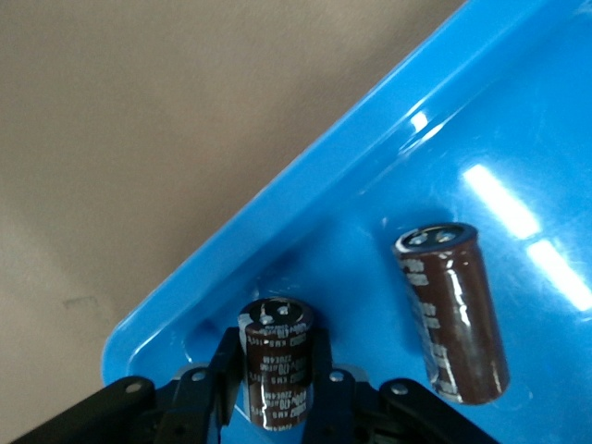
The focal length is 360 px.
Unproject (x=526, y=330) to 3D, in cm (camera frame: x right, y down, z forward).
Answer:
(9.2, 4.2, 14.4)

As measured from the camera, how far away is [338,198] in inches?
5.46

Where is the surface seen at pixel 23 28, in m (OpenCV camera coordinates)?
(-0.113, -0.081, 0.147)

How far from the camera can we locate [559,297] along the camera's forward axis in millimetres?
139

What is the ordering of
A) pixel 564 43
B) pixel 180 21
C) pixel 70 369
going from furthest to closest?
pixel 70 369 → pixel 180 21 → pixel 564 43

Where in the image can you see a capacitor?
(275, 365)

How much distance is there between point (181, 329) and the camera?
0.145 m

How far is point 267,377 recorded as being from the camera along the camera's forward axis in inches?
5.38

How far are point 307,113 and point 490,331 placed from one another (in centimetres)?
10.2

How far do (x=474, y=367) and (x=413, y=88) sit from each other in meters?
0.094

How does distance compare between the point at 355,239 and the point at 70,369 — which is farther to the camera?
the point at 70,369

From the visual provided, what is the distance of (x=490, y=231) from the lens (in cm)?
13.6

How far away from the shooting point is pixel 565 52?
0.116 m

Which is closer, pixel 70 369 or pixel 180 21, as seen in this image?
pixel 180 21

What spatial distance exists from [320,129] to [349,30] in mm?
36

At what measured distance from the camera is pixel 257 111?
0.141 metres

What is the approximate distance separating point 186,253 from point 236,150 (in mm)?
53

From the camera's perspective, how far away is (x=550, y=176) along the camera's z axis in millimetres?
127
